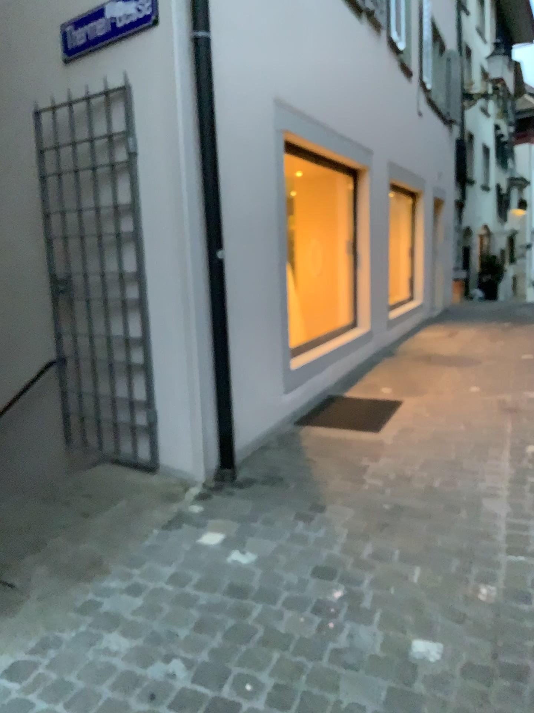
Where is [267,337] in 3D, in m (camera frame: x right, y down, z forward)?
(0.01, -0.08, 3.93)

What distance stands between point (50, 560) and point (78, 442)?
1526 millimetres

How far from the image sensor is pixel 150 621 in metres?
2.05

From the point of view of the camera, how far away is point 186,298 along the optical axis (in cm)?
310

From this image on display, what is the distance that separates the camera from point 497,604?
2127 millimetres

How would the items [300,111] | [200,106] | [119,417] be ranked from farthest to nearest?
1. [300,111]
2. [119,417]
3. [200,106]

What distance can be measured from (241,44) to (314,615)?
300 cm

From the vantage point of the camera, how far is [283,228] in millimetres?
4164

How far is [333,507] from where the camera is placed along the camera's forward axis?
2.94 m

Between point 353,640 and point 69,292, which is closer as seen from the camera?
point 353,640

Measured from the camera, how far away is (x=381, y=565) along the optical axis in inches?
94.1

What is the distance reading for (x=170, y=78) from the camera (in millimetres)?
2984

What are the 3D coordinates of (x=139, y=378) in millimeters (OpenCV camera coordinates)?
(-736, 175, 3484)

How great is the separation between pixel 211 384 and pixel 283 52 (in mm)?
2386

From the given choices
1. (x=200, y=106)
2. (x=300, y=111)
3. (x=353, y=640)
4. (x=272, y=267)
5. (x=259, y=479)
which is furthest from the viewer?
(x=300, y=111)

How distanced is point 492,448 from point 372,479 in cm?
89

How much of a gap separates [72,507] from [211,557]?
0.93m

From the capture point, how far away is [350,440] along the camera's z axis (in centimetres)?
389

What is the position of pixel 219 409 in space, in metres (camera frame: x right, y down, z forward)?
(-0.25, 0.33, 3.31)

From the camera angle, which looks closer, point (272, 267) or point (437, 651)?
point (437, 651)

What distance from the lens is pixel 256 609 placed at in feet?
6.92

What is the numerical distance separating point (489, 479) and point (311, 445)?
43.3 inches

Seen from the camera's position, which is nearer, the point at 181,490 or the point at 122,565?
the point at 122,565
